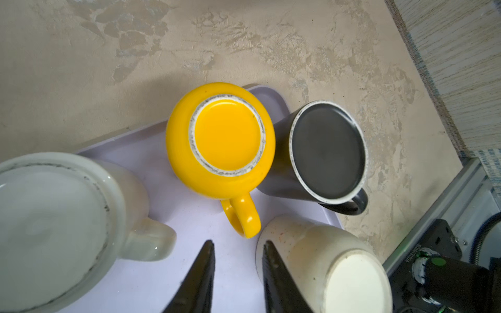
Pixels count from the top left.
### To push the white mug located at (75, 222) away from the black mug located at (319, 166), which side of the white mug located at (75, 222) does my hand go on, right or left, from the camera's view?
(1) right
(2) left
1

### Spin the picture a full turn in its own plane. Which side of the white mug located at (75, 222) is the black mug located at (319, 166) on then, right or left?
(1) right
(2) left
1

